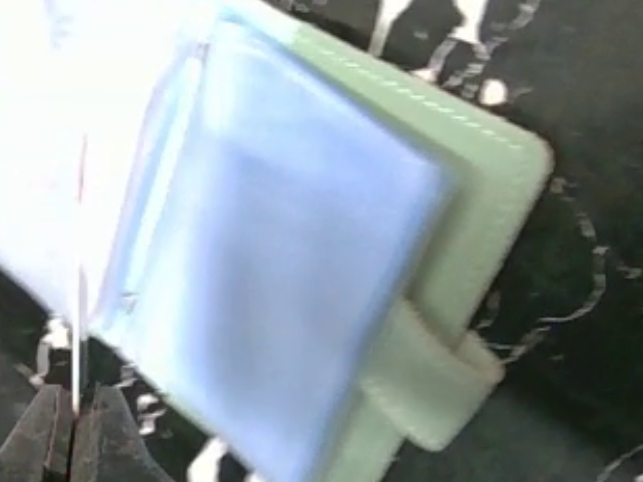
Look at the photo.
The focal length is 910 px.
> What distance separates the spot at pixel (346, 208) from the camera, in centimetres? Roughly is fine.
Looking through the camera, the spot at pixel (346, 208) is about 18 cm away.
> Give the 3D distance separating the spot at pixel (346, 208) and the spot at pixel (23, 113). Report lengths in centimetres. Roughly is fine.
The distance from the spot at pixel (346, 208) to the spot at pixel (23, 113) is 10 cm.
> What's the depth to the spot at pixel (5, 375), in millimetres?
The range from the camera to the spot at pixel (5, 375) is 288 mm.
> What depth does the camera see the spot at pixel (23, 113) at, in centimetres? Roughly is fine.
The camera is separated from the spot at pixel (23, 113) by 23 cm.
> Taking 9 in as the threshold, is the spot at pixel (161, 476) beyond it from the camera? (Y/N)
N
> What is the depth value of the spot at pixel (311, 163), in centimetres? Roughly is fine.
Relative to the camera, the spot at pixel (311, 163) sits at a depth of 18 cm.
